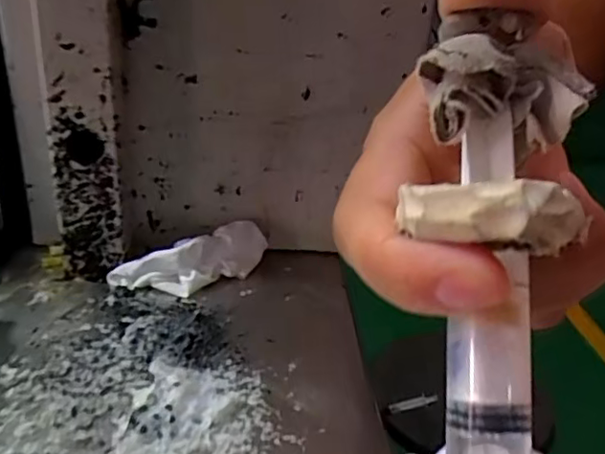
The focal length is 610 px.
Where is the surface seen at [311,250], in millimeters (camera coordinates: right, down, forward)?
(7, 18, 477)

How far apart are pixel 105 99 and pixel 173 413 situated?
0.184 meters

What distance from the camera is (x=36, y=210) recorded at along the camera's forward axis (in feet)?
1.434

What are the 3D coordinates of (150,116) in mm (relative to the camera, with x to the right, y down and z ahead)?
(-101, -73, 407)

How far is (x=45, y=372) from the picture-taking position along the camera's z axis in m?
0.335

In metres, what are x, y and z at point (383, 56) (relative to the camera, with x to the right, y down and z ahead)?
(0.054, -0.114, 0.403)

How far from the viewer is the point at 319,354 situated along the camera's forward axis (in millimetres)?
360

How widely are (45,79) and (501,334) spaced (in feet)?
1.049

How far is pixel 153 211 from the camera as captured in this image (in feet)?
1.449

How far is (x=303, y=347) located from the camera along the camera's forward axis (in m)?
0.367

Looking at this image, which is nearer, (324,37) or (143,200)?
(324,37)

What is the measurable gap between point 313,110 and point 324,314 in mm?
139

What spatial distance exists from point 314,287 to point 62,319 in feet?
0.542

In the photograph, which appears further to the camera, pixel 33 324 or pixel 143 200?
pixel 143 200

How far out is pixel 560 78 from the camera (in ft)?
0.406

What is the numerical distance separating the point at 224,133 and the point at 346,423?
8.31 inches

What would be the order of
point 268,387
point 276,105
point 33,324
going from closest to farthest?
point 268,387
point 33,324
point 276,105

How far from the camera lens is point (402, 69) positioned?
0.406 meters

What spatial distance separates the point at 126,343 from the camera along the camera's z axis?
357mm

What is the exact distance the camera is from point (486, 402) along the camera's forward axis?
115 millimetres

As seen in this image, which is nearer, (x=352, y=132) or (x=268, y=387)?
(x=268, y=387)

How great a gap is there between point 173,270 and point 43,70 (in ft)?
0.476

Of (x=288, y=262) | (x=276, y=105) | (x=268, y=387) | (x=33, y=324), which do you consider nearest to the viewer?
(x=268, y=387)
